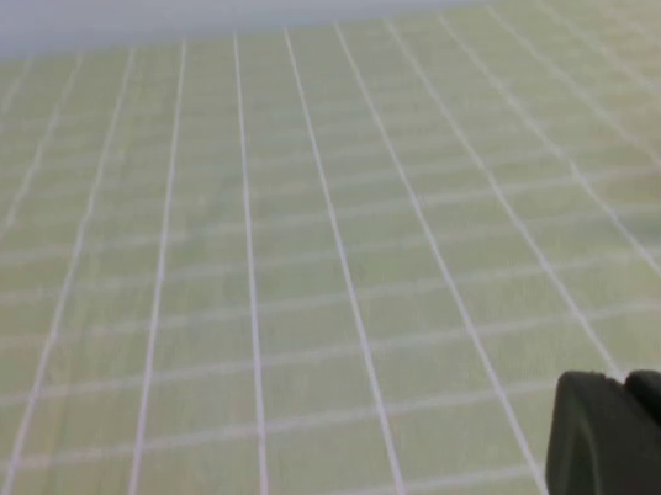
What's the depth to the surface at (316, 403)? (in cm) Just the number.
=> 33.0
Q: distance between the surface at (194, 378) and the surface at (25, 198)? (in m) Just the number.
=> 0.265
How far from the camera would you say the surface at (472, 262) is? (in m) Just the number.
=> 0.408
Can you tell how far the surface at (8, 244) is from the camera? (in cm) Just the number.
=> 49.0
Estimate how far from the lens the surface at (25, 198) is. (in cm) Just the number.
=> 54.5
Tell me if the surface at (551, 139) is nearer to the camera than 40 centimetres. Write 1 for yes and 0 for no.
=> 0
